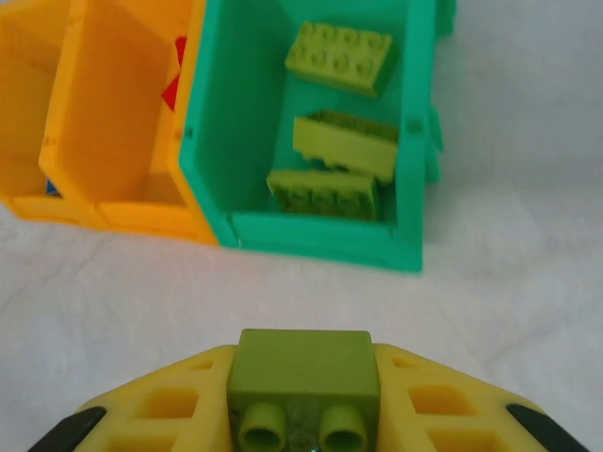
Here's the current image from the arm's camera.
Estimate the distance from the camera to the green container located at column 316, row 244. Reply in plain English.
Estimated at 196 mm.
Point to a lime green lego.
column 303, row 372
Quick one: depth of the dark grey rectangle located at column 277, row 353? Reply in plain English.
The camera can't see the dark grey rectangle from here.
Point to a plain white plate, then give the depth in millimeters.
No plain white plate in view, so I can't say.
